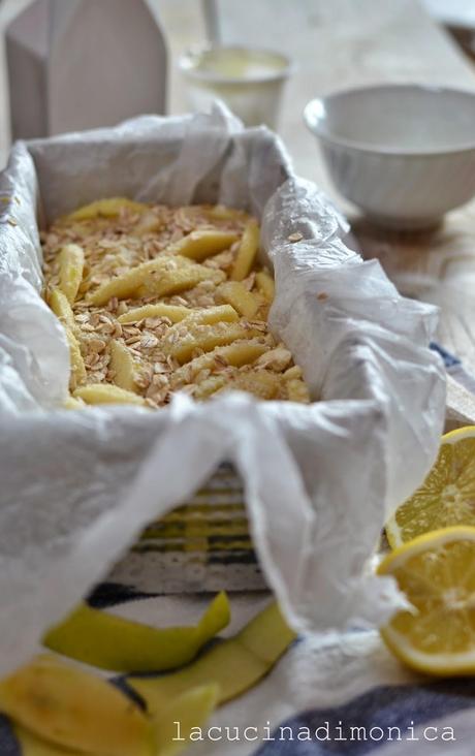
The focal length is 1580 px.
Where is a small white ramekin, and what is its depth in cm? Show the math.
Pixel: (235, 83)
Edge pixels: (180, 67), (281, 91)
Size in pixels = sqrt((281 - 180)^2 + (91 - 67)^2) = 104 px
Actual size ≈ 6.8 cm
Distance from the camera = focal length * actual size / size in pixels = 1580 * 6.8 / 104 = 103.3 cm
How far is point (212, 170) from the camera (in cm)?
88.4
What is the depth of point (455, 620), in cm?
67.5
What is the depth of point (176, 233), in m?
0.847
